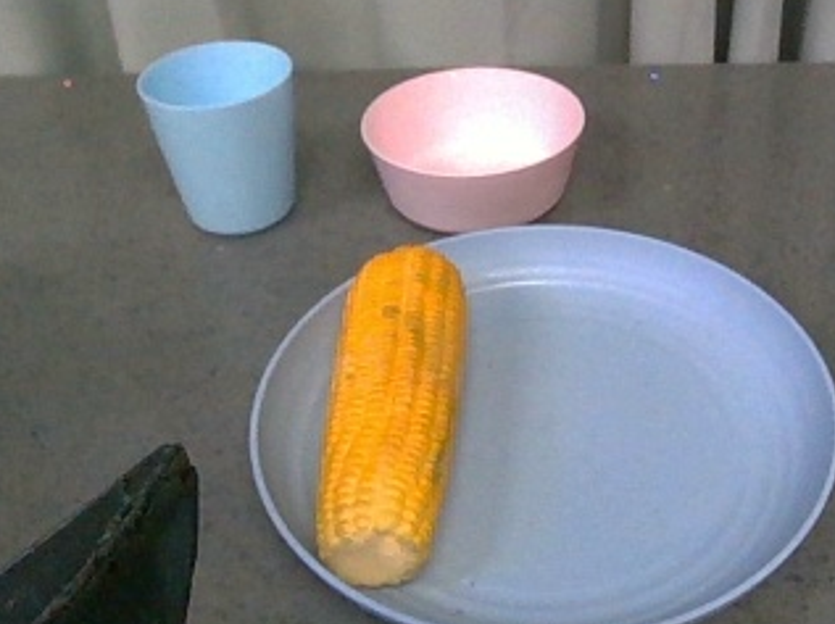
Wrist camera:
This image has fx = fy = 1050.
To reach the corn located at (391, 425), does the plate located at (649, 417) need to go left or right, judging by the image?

left

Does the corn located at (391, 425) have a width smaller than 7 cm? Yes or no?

yes

